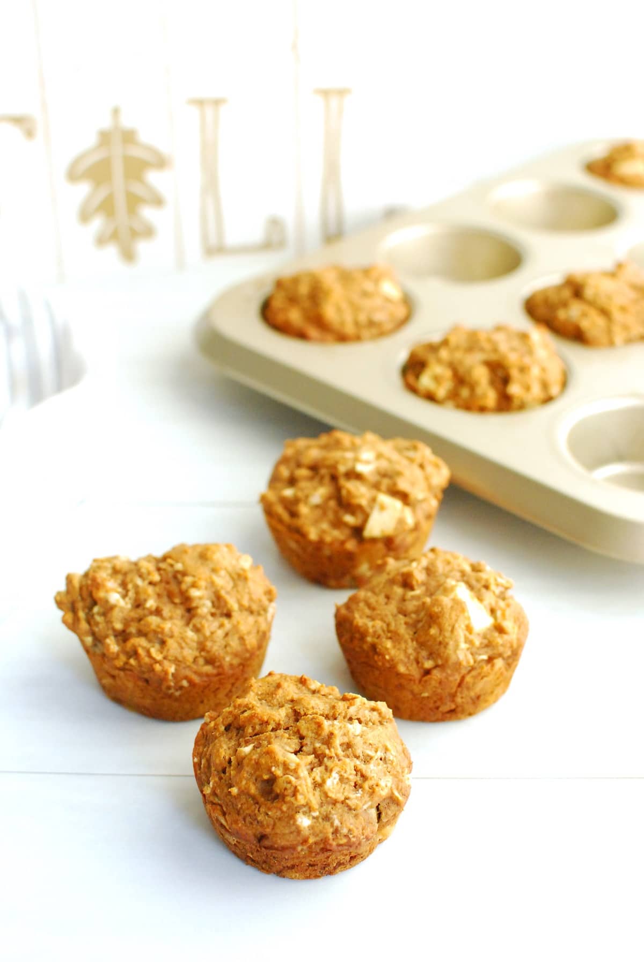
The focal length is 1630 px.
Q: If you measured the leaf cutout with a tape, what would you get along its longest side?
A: 0.093 m
